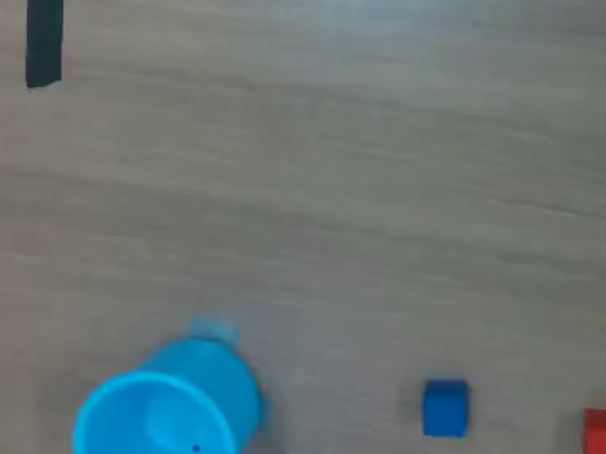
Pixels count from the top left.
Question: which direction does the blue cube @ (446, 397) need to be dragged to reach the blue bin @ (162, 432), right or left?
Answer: Left.

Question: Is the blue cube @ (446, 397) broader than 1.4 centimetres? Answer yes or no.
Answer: Yes.

